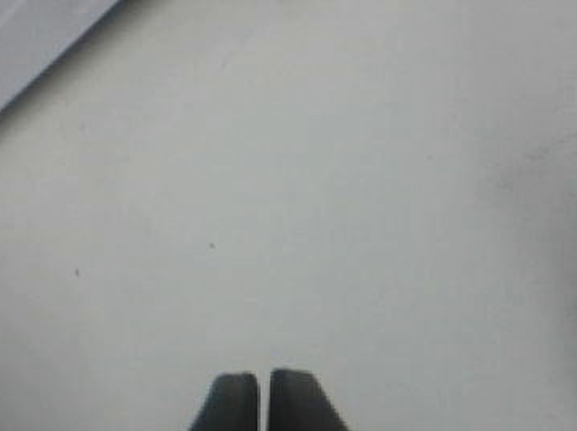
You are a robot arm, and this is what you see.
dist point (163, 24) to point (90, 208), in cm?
About 7.4 cm apart.
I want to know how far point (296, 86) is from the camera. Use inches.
Maybe 9.7 in.
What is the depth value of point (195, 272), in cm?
Roughly 26.3 cm.
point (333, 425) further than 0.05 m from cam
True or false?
True
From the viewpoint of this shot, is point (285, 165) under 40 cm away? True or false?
True
